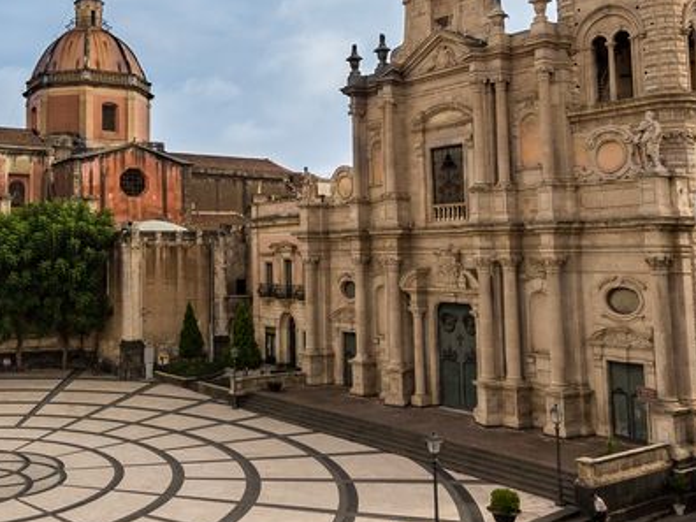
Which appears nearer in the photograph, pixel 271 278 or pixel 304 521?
pixel 304 521

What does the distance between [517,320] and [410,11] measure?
507 inches

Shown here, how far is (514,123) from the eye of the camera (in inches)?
1138

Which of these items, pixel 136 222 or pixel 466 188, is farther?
pixel 136 222

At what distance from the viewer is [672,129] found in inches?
1009

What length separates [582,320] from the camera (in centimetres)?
2754

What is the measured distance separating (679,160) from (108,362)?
2749 cm

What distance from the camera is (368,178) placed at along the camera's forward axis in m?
33.1

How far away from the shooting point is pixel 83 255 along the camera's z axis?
126 ft

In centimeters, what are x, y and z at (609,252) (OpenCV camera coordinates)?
(784, -45, 2687)

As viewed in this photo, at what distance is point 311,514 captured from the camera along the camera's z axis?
20.2 metres

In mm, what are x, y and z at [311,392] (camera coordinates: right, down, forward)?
(-1701, 5257, 33476)

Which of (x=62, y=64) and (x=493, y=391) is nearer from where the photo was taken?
(x=493, y=391)

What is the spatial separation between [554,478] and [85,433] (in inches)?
592

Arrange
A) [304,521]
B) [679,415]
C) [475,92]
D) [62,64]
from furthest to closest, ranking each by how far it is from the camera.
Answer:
[62,64], [475,92], [679,415], [304,521]

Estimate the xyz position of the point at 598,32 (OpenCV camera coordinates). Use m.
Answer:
(7.92, -7.58, 27.20)

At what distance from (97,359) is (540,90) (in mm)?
25921

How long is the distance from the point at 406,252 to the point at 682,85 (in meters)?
11.1

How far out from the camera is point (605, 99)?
27405 millimetres

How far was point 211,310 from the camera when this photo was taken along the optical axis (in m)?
41.6

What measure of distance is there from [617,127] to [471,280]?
706 centimetres

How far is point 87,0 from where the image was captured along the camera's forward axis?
5113 centimetres

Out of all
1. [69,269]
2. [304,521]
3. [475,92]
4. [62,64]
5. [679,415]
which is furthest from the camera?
[62,64]
